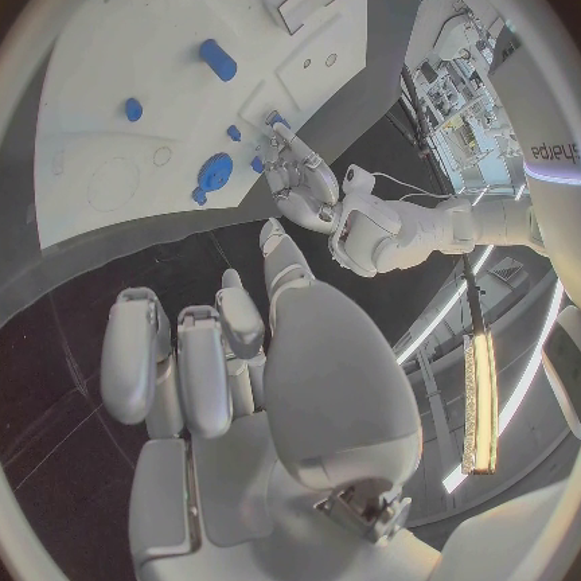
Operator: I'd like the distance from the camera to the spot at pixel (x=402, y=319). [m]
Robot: 1.178m
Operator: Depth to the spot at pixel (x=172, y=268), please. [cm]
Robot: 71.0cm
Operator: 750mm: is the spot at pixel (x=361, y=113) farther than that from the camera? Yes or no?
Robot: no
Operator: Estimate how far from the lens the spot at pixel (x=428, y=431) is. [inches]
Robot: 74.8in
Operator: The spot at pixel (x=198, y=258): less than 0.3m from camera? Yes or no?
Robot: no
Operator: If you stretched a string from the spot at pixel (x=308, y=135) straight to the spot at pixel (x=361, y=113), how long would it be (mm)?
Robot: 211mm
